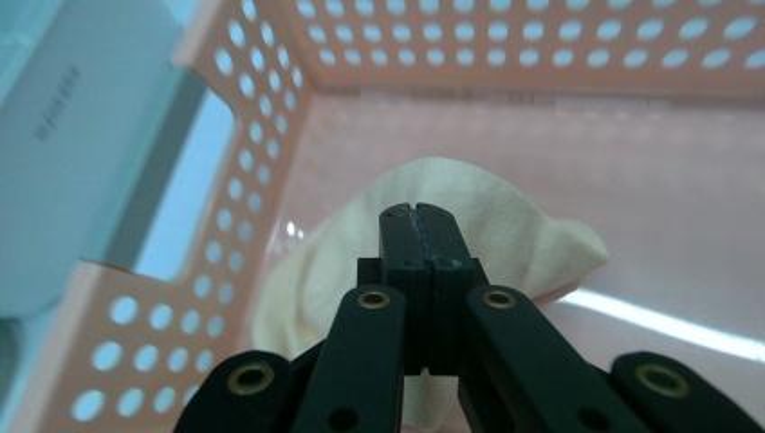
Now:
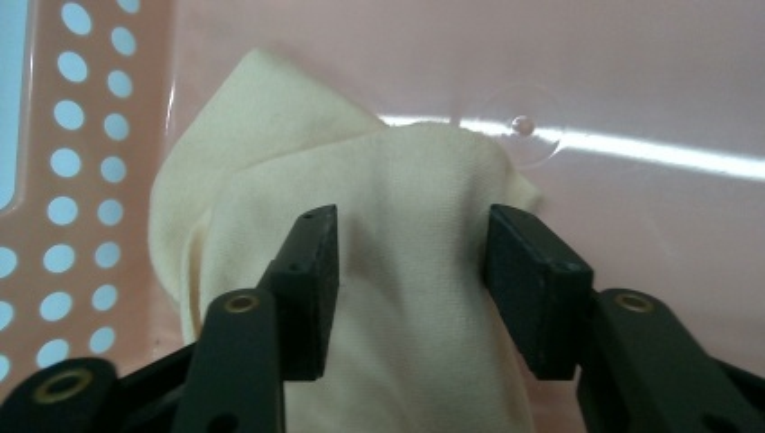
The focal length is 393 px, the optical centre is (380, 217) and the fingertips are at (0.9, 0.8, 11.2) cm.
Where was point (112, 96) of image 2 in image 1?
[249, 211]
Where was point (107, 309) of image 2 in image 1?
[203, 371]
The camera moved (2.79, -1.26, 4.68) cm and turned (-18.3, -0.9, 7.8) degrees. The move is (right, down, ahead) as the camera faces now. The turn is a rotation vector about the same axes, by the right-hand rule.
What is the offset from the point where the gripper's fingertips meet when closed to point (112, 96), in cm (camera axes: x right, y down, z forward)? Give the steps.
Same point in image 1: (249, 211)
Lens distortion: small
With the camera's turn undone = (249, 211) rotated by (18.3, 0.9, -7.8) degrees = (241, 100)
Parallax in x = 241 - 112 = 129 px
Pixels from centre = 241 - 380 = -139 px
Depth = (focal length * move right - pixels from centre * move ahead) / parallax = (393 * 2.79 - (-139) * 4.68) / 129 = (1096.47 - (-650.52)) / 129 = 1746.99 / 129 = 13.5 cm
Right of the camera = (x - centre x) * depth / focal length = (112 - 380) * 13.5 / 393 = -9.2 cm
Down from the camera = (y - centre y) * depth / focal length = (96 - 217) * 13.5 / 393 = -4.2 cm
Offset = (right, down, depth) - fingertips = (-9.2, -4.2, 13.5) - (0.9, 0.8, 11.2) = (-10.1, -5.0, 2.3) cm
Would closing now pinch that exact spot? no
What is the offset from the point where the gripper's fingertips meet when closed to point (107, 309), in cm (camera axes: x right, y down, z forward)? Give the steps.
Same point in image 1: (203, 371)
Lens distortion: small
With the camera's turn undone = (203, 371) rotated by (18.3, 0.9, -7.8) degrees = (236, 258)
Parallax in x = 236 - 107 = 129 px
Pixels from centre = 236 - 380 = -144 px
Depth = (focal length * move right - pixels from centre * move ahead) / parallax = (393 * 2.79 - (-144) * 4.68) / 129 = (1096.47 - (-673.92)) / 129 = 1770.39 / 129 = 13.7 cm
Right of the camera = (x - centre x) * depth / focal length = (107 - 380) * 13.7 / 393 = -9.5 cm
Down from the camera = (y - centre y) * depth / focal length = (309 - 217) * 13.7 / 393 = 3.2 cm
Offset = (right, down, depth) - fingertips = (-9.5, 3.2, 13.7) - (0.9, 0.8, 11.2) = (-10.4, 2.4, 2.5) cm
Would closing now pinch that exact spot? no
